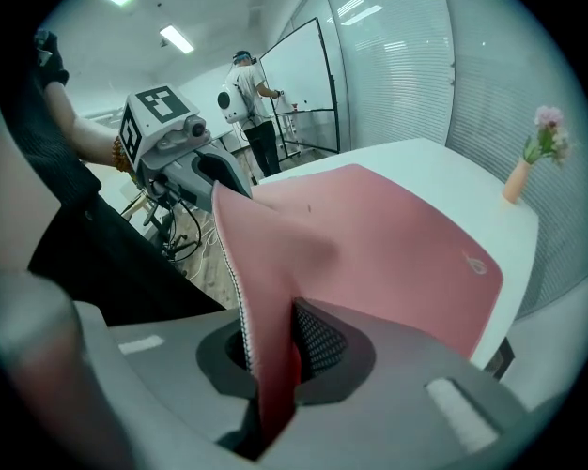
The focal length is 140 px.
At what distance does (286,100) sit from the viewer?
4.906 feet

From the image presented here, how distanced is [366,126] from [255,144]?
4.153 ft

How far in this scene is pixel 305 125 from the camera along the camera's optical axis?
80.96 inches

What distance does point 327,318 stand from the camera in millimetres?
79

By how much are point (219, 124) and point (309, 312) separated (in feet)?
15.379

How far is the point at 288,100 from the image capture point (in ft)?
4.829

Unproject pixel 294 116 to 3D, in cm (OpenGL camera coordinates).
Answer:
(0.9, 215.9, -212.9)

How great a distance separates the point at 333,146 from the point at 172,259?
252.5 centimetres

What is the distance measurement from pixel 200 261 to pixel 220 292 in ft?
1.688

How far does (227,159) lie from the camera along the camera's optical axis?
0.564ft

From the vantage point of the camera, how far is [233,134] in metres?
3.272

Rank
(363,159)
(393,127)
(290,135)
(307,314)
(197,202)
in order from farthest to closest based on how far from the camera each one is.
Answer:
(290,135) → (393,127) → (363,159) → (197,202) → (307,314)

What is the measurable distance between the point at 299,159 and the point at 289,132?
28.24 inches

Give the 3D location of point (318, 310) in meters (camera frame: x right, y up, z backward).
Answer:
(0.017, -0.052, -0.091)

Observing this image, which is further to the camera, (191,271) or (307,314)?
(191,271)

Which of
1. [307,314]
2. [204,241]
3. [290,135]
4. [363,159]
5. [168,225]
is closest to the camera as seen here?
[307,314]

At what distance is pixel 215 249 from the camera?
1.447 meters

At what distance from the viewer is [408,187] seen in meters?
0.279

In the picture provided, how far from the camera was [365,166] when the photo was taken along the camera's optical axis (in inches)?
14.36

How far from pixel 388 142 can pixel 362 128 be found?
38.9cm

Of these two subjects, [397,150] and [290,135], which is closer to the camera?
[397,150]

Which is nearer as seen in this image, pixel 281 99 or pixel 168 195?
pixel 168 195

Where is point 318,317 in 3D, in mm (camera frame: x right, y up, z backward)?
(15, -51, -81)
